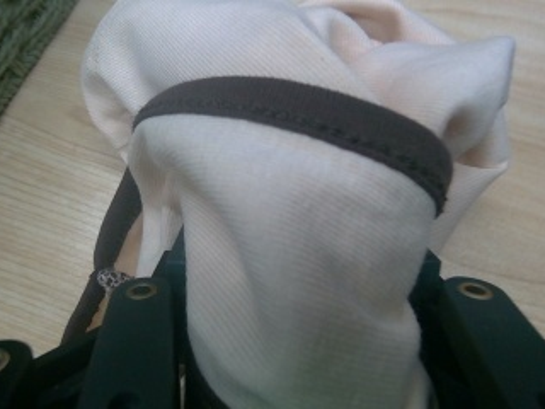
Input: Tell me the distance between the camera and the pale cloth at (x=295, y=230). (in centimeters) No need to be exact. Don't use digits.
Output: Six centimetres.
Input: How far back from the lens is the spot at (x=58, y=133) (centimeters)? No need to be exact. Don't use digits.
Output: Fifteen centimetres.
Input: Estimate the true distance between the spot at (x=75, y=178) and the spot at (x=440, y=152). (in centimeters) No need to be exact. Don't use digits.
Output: Thirteen centimetres.
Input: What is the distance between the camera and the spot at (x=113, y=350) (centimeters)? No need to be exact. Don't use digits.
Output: Six centimetres.
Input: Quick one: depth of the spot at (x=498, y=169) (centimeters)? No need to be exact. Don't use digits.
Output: Eleven centimetres.
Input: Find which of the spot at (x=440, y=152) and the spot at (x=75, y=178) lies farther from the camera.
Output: The spot at (x=75, y=178).
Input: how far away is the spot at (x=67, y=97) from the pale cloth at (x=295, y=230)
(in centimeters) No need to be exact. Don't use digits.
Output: Fourteen centimetres.
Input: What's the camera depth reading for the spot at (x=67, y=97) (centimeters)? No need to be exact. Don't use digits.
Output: Fifteen centimetres.
